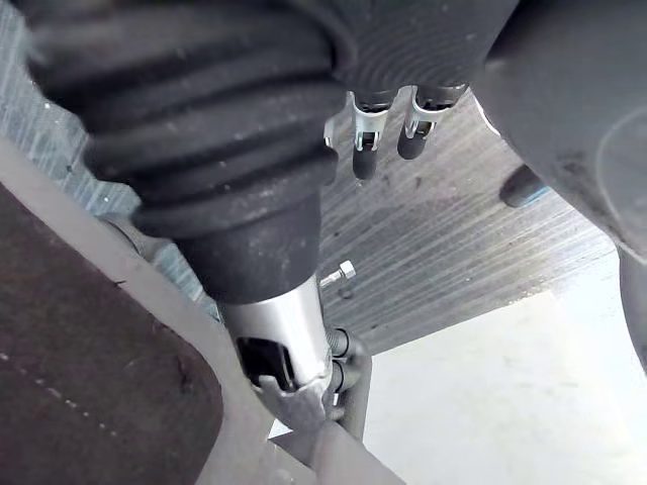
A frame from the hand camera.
Q1. Tell me the distance from the camera to the surface at <545, 28>. (Unit: meters)
A1. About 0.081 m.

Q2. Tell me the distance from the camera to the surface at <22, 445>. (Unit: meters)
A2. About 0.092 m.

Q3. Tell me the distance from the camera to the surface at <591, 187>. (Unit: meters)
A3. About 0.096 m.

